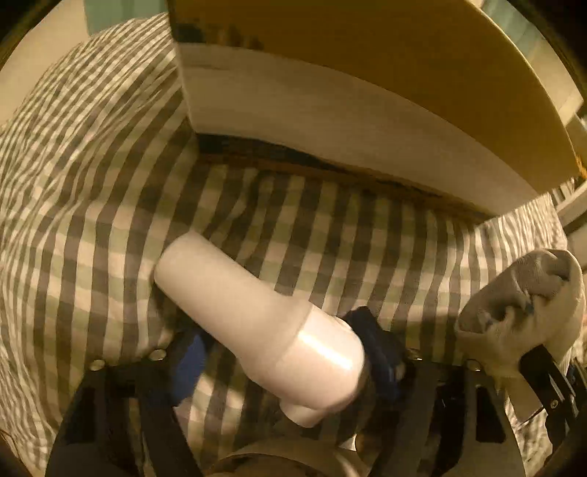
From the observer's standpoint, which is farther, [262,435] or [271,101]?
[262,435]

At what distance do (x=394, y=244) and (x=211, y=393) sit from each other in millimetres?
125

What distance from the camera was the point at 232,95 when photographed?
64 mm

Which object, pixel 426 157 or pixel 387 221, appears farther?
pixel 387 221

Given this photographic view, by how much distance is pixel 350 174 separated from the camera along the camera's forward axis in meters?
0.103

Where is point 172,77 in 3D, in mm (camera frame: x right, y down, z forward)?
(-97, -149, 133)

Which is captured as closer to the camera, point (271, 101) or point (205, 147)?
point (271, 101)

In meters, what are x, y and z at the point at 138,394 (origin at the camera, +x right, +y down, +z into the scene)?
(-0.050, 0.049, 0.053)

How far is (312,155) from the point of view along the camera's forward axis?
3.64 inches

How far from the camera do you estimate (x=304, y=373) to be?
6.7cm

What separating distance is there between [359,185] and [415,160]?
3.7 centimetres

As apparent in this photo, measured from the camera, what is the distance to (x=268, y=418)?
89mm

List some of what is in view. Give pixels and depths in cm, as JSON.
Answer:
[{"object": "white plastic bottle", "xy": [257, 316], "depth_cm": 7.6}]

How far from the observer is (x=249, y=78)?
56 mm

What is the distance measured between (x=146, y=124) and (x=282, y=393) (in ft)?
0.497

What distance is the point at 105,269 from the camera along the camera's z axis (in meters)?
0.075

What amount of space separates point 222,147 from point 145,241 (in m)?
0.056

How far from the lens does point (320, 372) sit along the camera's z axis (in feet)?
0.220
